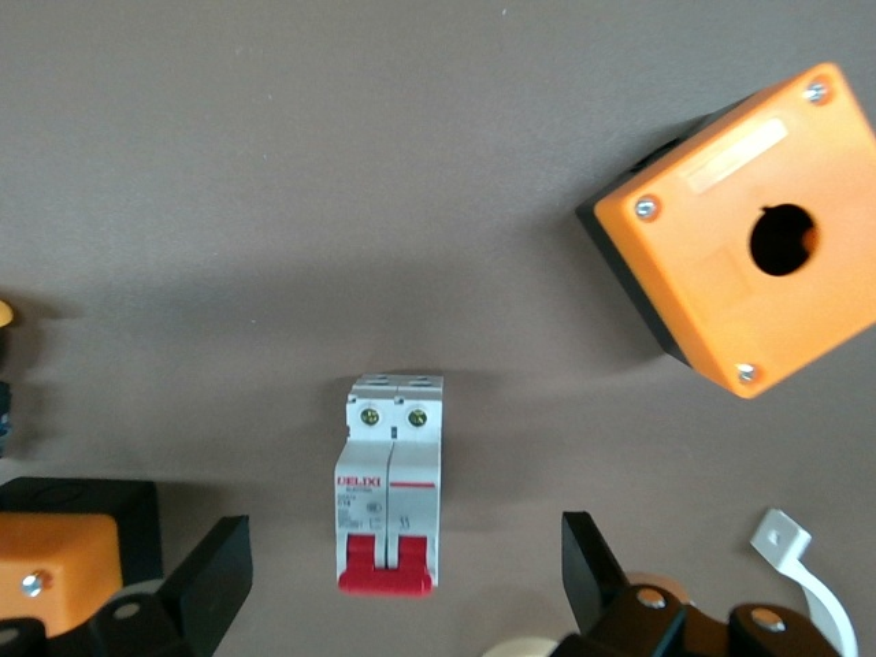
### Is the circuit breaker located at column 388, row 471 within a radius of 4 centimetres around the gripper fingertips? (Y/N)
Y

